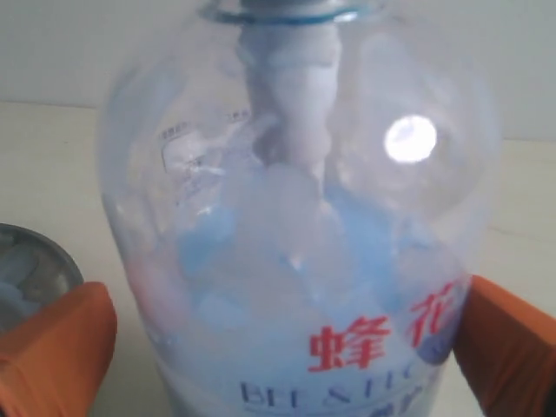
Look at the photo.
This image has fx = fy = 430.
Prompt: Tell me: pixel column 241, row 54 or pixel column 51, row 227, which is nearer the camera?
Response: Pixel column 51, row 227 is the nearer one.

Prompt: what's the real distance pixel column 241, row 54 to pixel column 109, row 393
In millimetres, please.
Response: The distance is about 316 millimetres.

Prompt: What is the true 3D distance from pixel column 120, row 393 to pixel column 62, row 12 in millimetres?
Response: Looks like 366 millimetres.

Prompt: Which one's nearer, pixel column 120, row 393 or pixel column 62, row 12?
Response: Pixel column 120, row 393 is closer to the camera.

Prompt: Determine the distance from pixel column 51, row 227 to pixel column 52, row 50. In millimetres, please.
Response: The distance is about 216 millimetres.

